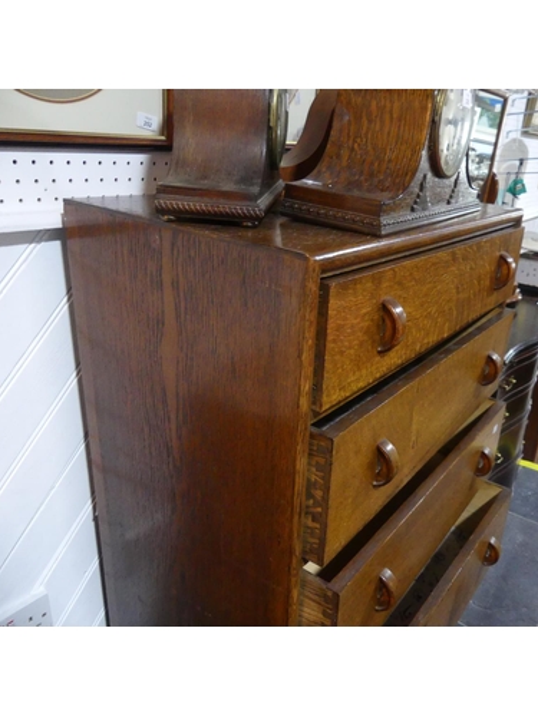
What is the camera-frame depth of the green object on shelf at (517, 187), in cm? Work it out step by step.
Edge pixels: (523, 178), (511, 195)
Actual size across the line of sight ≈ 8.0 cm
Size in the image = √((523 - 511)² + (195 - 178)²) = 21 px
Focal length ≈ 550 px
Depth = focal length × actual size / size in the image = 550 × 8.0 / 21 = 209.5 cm
